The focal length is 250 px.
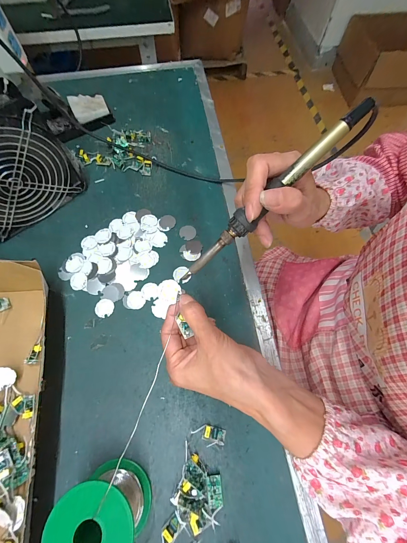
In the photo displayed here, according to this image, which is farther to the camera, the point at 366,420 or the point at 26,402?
the point at 366,420

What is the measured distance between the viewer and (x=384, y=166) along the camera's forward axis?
1.064 feet

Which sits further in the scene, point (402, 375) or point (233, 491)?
point (233, 491)

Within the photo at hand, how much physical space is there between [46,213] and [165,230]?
184 mm

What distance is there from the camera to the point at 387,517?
0.184 metres

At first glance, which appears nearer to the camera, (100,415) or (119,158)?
(100,415)

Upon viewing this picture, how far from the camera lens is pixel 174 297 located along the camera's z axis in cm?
25.4

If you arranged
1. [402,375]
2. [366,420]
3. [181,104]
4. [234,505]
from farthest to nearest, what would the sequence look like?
[181,104] → [366,420] → [234,505] → [402,375]

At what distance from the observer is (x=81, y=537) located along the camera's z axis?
19.5 centimetres

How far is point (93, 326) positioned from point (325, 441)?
27.8 cm

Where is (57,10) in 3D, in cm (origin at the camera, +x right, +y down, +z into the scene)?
(-34.4, -61.3, 59.6)

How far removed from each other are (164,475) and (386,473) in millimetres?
205

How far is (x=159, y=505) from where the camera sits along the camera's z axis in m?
0.255

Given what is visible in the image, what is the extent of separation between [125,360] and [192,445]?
0.398ft

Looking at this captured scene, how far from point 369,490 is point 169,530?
18.6cm

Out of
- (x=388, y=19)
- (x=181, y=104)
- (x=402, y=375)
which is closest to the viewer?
(x=402, y=375)

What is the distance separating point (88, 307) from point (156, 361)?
117mm

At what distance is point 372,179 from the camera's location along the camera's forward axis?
0.319 meters

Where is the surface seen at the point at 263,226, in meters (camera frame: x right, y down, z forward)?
(0.055, -0.042, 0.235)

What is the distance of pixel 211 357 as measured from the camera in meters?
0.214

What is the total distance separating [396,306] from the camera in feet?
0.772

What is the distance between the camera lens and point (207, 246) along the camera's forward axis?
369 mm

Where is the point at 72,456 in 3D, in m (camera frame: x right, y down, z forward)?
(-0.140, 0.199, 0.272)
